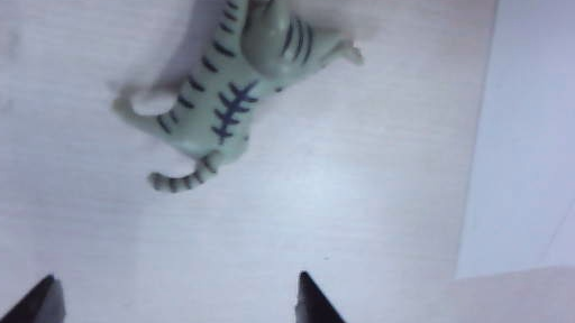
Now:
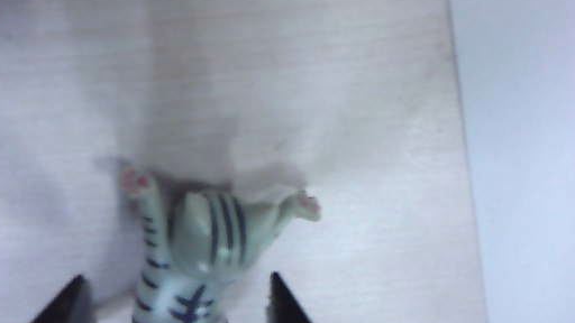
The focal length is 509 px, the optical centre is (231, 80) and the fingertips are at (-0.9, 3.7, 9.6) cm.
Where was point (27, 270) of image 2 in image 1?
[87, 41]
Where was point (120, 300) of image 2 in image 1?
[161, 91]
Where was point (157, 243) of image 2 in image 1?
[233, 30]
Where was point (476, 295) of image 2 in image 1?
[465, 153]
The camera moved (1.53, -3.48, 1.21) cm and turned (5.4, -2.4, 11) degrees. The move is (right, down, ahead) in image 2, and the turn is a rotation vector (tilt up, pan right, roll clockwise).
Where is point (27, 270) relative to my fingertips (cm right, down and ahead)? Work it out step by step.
Same point in image 1: (87, 41)
Lens distortion: small
With the camera's turn undone = (87, 41) rotated by (-5.4, 2.4, -11) degrees = (110, 115)
Parallax in y = 115 - 270 = -155 px
Pixels from centre = 115 - 80 = 35 px
Depth = (focal length * move down - pixels from centre * move ahead) / parallax = (509 * (-3.48) - 35 * 1.21) / (-155) = (-1771.32 - 42.35) / (-155) = -1813.67 / (-155) = 11.7 cm
Right of the camera = (x - centre x) * depth / focal length = (27 - 231) * 11.7 / 509 = -4.7 cm
Down from the camera = (y - centre y) * depth / focal length = (270 - 80) * 11.7 / 509 = 4.4 cm
Offset = (right, down, depth) - fingertips = (-4.7, 4.4, 11.7) - (-0.9, 3.7, 9.6) = (-3.8, 0.7, 2.1) cm
Between the fingers? maybe
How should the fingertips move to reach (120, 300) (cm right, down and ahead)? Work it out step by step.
Same point in image 1: (161, 91)
Lens distortion: small
With the camera's turn undone = (161, 91) rotated by (-5.4, 2.4, -11) degrees = (190, 150)
Parallax in y = 150 - 300 = -150 px
Pixels from centre = 150 - 80 = 70 px
Depth = (focal length * move down - pixels from centre * move ahead) / parallax = (509 * (-3.48) - 70 * 1.21) / (-150) = (-1771.32 - 84.7) / (-150) = -1856.02 / (-150) = 12.4 cm
Right of the camera = (x - centre x) * depth / focal length = (120 - 231) * 12.4 / 509 = -2.7 cm
Down from the camera = (y - centre y) * depth / focal length = (300 - 80) * 12.4 / 509 = 5.4 cm
Offset = (right, down, depth) - fingertips = (-2.7, 5.4, 12.4) - (-0.9, 3.7, 9.6) = (-1.8, 1.7, 2.8) cm
Between the fingers? no
